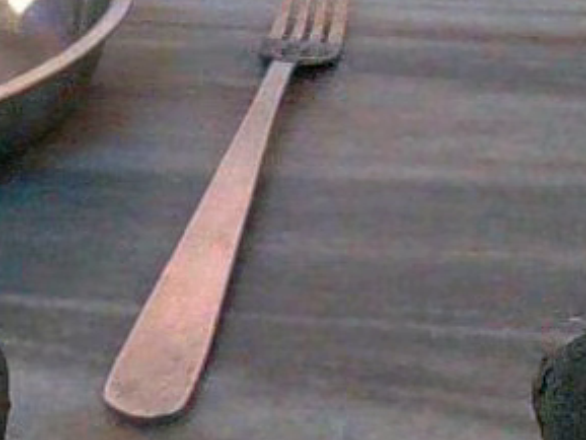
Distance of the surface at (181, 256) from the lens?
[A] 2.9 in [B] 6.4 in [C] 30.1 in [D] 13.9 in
B
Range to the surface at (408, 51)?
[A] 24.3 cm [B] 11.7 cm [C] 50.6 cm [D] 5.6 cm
A
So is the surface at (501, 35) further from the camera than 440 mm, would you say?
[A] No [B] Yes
A
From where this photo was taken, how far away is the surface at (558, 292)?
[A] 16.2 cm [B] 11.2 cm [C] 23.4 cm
A
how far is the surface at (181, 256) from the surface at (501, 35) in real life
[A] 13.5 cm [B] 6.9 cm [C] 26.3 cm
A
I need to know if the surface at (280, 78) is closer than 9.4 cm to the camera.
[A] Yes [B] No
B
